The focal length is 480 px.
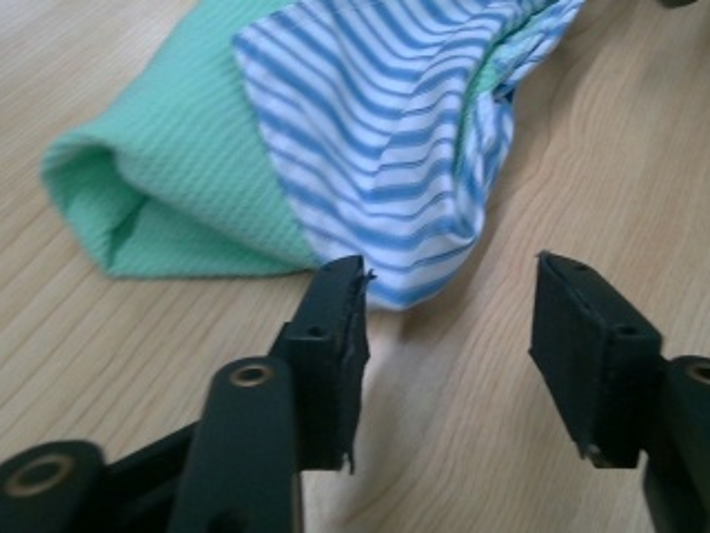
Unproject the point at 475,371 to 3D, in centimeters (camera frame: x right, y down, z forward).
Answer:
(3.4, 2.9, 13.1)

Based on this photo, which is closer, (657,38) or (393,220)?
(393,220)

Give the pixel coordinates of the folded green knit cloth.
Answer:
[171,167]

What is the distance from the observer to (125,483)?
0.209 feet

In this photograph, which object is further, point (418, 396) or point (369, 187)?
point (369, 187)

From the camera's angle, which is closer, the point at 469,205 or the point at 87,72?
the point at 469,205

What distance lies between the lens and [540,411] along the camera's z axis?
12.4cm

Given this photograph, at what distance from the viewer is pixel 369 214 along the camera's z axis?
0.466 feet

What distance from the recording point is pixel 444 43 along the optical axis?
0.173 m

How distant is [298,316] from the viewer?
0.261ft

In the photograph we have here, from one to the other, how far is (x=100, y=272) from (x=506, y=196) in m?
0.131

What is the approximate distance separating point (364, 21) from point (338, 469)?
148mm

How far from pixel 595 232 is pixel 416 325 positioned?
0.066 metres

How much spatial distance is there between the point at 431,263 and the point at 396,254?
0.011 metres

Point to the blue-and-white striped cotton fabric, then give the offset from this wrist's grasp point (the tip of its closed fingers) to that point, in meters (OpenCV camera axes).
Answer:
[376,123], offset (-0.014, -0.054, 0.049)

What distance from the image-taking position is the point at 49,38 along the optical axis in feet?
0.686

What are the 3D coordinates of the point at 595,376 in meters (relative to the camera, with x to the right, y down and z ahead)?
(0.037, 0.017, 0.070)

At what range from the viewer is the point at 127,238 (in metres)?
0.156

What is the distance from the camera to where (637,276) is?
0.457 feet
